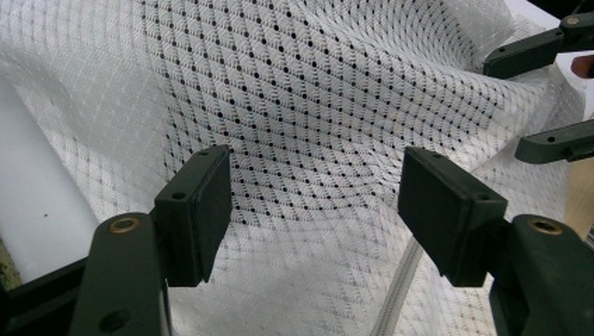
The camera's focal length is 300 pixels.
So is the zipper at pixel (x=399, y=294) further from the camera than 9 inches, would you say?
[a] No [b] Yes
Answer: a
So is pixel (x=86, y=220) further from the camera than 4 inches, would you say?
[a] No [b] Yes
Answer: b
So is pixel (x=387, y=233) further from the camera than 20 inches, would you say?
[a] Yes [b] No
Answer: b
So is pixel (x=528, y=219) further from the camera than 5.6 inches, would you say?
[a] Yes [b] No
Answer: b
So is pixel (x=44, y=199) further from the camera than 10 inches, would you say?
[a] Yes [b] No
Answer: b
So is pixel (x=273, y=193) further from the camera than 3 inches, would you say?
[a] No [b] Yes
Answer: b
